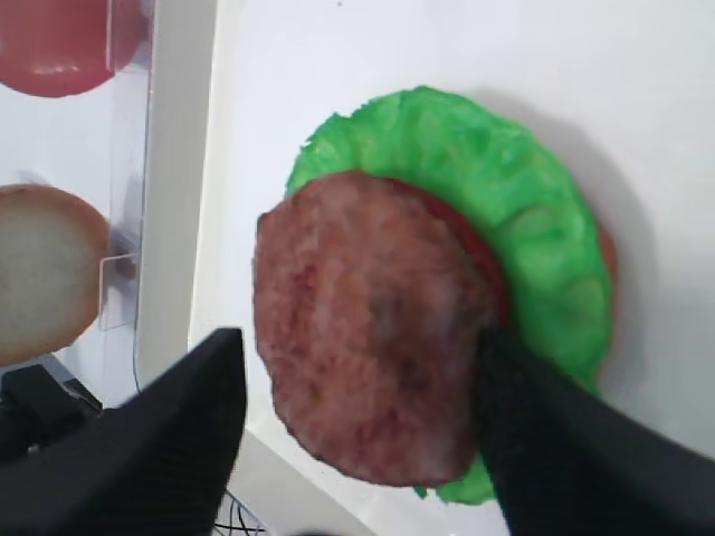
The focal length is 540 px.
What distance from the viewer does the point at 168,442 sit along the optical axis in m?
0.078

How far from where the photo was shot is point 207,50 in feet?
0.789

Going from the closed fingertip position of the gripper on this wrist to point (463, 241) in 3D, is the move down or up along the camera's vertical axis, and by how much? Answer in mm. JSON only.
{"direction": "up", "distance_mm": 27}

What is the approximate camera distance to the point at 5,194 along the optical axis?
10.34 inches

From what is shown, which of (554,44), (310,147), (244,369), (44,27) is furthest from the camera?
(44,27)

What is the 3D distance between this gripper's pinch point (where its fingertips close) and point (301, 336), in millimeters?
26

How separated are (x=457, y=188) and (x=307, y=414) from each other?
7.3 centimetres

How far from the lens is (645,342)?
0.144m

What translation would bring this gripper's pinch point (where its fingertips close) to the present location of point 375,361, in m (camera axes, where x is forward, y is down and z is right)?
(0.008, 0.001, 0.004)

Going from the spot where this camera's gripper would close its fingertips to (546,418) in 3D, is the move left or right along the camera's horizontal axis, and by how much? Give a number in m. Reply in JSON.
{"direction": "right", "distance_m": 0.028}

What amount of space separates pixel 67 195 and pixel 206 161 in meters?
0.085

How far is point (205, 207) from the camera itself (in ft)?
0.871

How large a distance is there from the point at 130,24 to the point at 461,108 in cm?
17.7

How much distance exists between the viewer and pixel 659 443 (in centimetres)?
7.4

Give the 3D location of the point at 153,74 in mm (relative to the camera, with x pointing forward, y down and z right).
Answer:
(233, -75, -88)

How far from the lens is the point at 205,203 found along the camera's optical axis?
0.265 meters

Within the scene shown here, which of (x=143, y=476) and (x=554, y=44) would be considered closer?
(x=143, y=476)

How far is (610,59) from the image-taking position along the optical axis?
0.140 metres

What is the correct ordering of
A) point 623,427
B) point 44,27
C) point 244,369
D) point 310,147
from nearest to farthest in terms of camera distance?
point 623,427 < point 244,369 < point 310,147 < point 44,27

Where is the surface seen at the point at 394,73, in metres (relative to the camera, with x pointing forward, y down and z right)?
(0.183, -0.059, 0.011)

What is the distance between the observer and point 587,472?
6.9 centimetres

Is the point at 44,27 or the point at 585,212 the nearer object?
the point at 585,212

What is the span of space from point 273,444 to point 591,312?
17.6 cm

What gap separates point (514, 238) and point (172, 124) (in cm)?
17.1

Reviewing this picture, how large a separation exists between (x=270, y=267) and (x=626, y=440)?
100 mm

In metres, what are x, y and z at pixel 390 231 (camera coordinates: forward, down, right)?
(0.132, -0.005, 0.007)

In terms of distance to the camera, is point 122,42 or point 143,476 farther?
point 122,42
